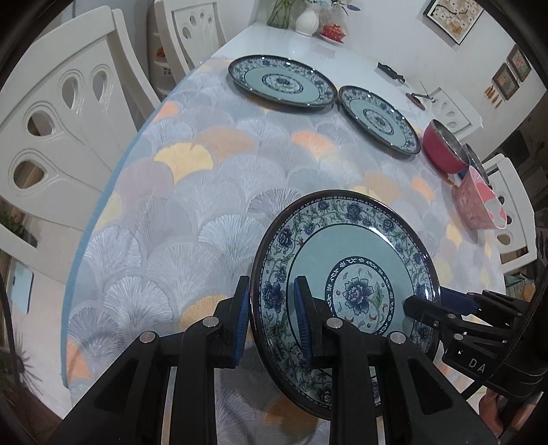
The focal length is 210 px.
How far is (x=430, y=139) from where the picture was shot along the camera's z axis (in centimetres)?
28.7

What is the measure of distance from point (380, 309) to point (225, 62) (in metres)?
0.414

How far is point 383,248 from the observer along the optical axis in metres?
0.164

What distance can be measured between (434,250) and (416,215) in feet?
0.177

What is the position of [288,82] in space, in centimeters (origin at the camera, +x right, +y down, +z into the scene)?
(2.7, -23.6, 28.0)

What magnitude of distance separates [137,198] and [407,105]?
709mm

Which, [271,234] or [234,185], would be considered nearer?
[271,234]

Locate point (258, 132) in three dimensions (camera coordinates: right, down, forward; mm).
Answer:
(-14, -105, 213)

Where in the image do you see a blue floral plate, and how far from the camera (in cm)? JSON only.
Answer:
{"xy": [359, 260], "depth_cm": 15.3}

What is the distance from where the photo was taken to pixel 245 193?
0.177 m

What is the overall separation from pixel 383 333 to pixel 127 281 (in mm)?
194

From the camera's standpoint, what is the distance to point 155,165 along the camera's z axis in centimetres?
16.5

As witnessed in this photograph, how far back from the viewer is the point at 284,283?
0.125 meters

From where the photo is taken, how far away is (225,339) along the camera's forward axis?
0.235 ft

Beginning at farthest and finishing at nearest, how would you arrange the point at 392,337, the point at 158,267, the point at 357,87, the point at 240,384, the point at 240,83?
the point at 357,87, the point at 240,83, the point at 158,267, the point at 240,384, the point at 392,337

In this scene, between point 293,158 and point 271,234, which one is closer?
point 271,234

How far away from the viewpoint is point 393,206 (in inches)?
8.69

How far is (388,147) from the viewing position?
27.7 centimetres

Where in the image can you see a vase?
(306,20)
